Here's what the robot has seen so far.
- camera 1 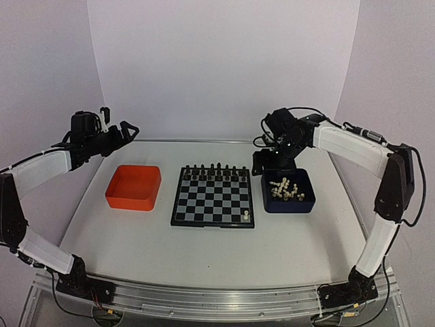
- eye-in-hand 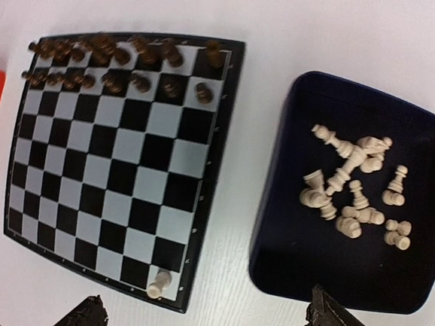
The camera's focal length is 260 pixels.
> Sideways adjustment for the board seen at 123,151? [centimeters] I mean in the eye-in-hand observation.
8.1 left
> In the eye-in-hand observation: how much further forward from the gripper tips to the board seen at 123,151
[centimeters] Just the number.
17.8
